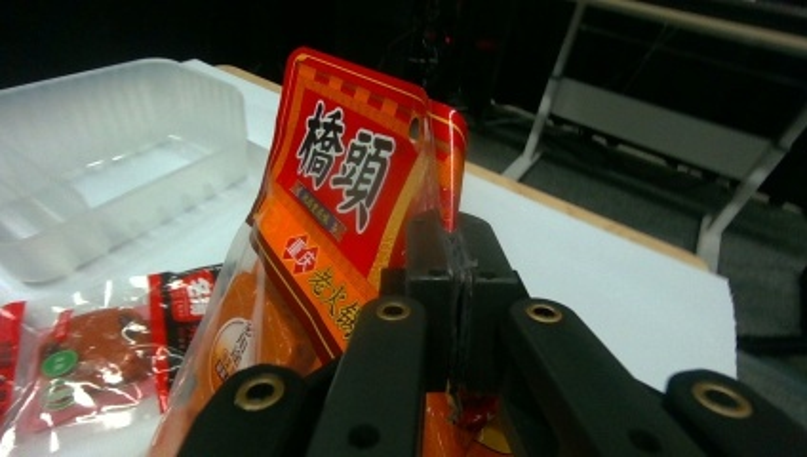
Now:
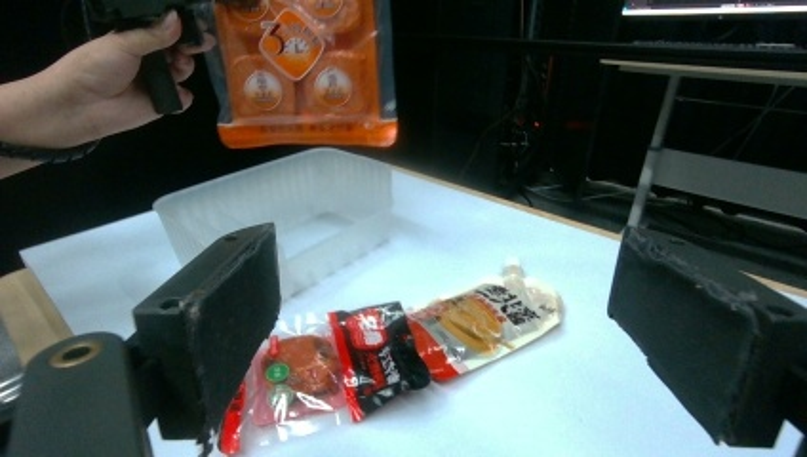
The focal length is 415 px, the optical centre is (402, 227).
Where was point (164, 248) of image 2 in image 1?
out of view
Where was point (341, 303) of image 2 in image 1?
[173, 261]
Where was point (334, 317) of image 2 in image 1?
[155, 280]
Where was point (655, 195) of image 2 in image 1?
[553, 123]
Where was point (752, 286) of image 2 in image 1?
on the gripper
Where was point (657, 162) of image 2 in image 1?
[556, 92]
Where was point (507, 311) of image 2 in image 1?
hidden
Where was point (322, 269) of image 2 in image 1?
[151, 217]
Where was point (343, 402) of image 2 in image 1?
[150, 392]
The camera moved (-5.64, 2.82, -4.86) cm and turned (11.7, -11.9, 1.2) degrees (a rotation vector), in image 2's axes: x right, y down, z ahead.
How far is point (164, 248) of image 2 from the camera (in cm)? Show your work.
Same point in image 1: out of view, so can't triangulate
Depth ~ 51.0 cm
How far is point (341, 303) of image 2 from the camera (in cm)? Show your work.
Same point in image 1: (173, 261)
Lens distortion: small
With the camera's turn undone = (173, 261) rotated by (-11.7, 11.9, -1.2) degrees = (271, 346)
Shift in x = 271 - 341 = -70 px
Pixels from centre = 271 - 402 = -131 px
Depth = (focal length * move right - pixels from centre * move ahead) / shift = (415 * (-5.64) - (-131) * (-4.86)) / (-70) = (-2340.6 - 636.66) / (-70) = -2977.26 / (-70) = 42.5 cm
